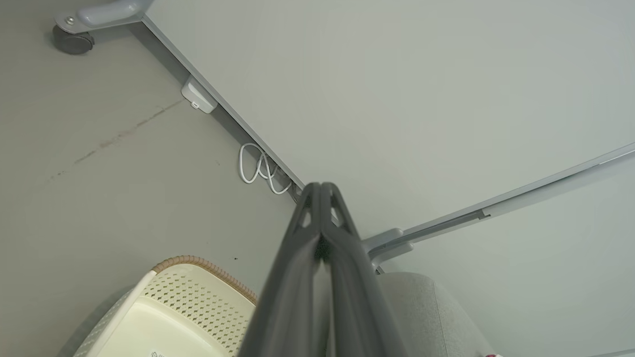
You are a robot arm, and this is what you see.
Operator: Quick one: depth of pixel 621,150? Use cm. Digits only.
Robot: 63.9
Operator: Quick one: depth of pixel 484,218? Use cm. Digits only.
Robot: 84.2
Operator: Quick one: depth of pixel 609,155? Use cm. Digits only.
Robot: 65.6
Operator: Quick one: depth of pixel 276,51? Use cm. Digits only.
Robot: 65.0
Operator: Quick one: depth of pixel 154,330? Use cm. Digits only.
Robot: 45.5
Operator: Quick one: depth of pixel 484,283? Use cm. Digits only.
Robot: 101.7
